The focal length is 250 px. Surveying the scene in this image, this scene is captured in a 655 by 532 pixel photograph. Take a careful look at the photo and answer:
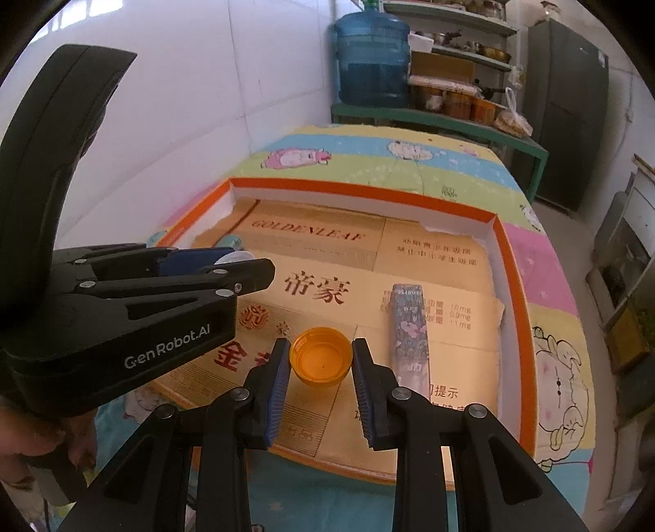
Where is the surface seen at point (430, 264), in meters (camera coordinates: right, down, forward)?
(0.088, -0.013, 0.196)

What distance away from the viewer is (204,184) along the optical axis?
353 mm

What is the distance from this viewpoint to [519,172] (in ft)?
4.695

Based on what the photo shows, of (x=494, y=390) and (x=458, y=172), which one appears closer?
(x=494, y=390)

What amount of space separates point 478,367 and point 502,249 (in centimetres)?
10.7

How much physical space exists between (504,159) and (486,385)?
2.330m

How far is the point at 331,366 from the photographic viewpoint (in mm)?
113

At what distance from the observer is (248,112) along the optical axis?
1.290 ft

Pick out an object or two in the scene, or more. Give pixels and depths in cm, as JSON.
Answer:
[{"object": "grey patterned box", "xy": [407, 330], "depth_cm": 13.6}, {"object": "tray", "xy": [508, 254], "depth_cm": 16.6}, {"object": "orange bottle cap", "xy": [321, 362], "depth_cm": 11.4}]

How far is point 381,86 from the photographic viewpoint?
67.5 centimetres

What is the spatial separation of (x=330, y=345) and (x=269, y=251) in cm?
12.3

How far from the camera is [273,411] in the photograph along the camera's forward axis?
0.241ft

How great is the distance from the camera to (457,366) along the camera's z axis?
0.137 metres

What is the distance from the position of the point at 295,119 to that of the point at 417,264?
56.6cm

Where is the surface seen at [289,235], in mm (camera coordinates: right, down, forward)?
(-32, -42, 233)

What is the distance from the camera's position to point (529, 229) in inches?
9.30

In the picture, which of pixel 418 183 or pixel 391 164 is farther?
pixel 391 164

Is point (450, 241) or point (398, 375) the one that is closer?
point (398, 375)
